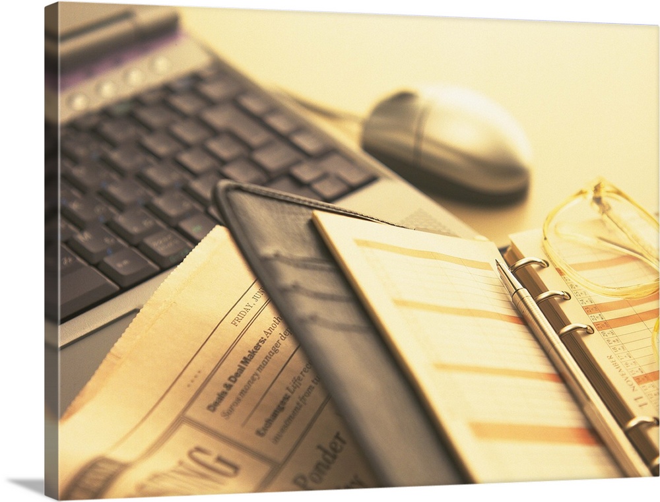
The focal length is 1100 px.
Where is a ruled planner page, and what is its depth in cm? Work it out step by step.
Position in the image: (467, 352)
Edges: (322, 212), (570, 476)
Size in the image = √((570 − 322)² + (476 − 212)²) = 362 px
Physical size ≈ 14.7 cm
Distance from the camera = focal length × physical size ÷ size in the image = 1100 × 14.7 ÷ 362 = 44.7 cm
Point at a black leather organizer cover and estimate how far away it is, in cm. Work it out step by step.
Position in the image: (335, 334)
Edges: (227, 181), (430, 484)
Size in the image = √((430 − 227)² + (484 − 181)²) = 365 px
Physical size ≈ 14.3 cm
Distance from the camera = focal length × physical size ÷ size in the image = 1100 × 14.3 ÷ 365 = 43.1 cm
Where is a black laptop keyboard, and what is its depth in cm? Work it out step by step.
Position in the image: (169, 180)
Edges: (45, 238), (299, 119)
Size in the image = √((299 − 45)² + (238 − 119)²) = 280 px
Physical size ≈ 14.8 cm
Distance from the camera = focal length × physical size ÷ size in the image = 1100 × 14.8 ÷ 280 = 58.1 cm
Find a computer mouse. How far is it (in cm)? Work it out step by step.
Position in the image: (450, 144)
Edges: (368, 116), (529, 170)
Size in the image = √((529 − 368)² + (170 − 116)²) = 170 px
Physical size ≈ 9.4 cm
Distance from the camera = focal length × physical size ÷ size in the image = 1100 × 9.4 ÷ 170 = 60.8 cm
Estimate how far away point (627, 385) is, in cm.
46.8
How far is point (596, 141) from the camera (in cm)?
65.3
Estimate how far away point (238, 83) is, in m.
0.651
